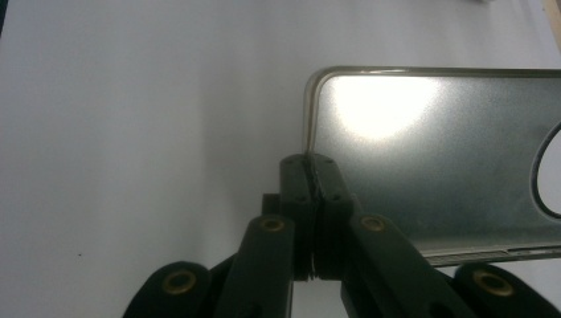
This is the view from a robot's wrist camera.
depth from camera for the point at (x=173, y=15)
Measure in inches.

6.8 inches.

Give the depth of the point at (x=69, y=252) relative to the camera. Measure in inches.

5.0 inches.

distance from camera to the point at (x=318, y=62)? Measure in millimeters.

202 millimeters.

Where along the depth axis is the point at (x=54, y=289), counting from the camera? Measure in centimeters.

12.2 centimeters.

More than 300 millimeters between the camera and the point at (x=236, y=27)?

No.

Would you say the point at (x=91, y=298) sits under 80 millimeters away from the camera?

No.

